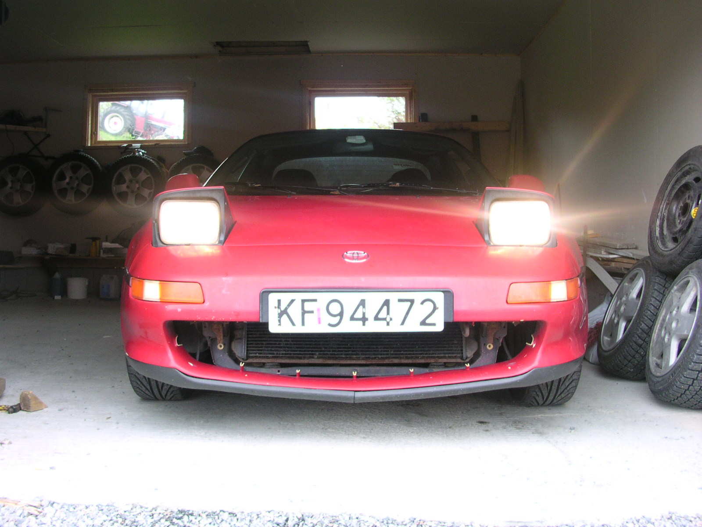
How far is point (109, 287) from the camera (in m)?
8.030
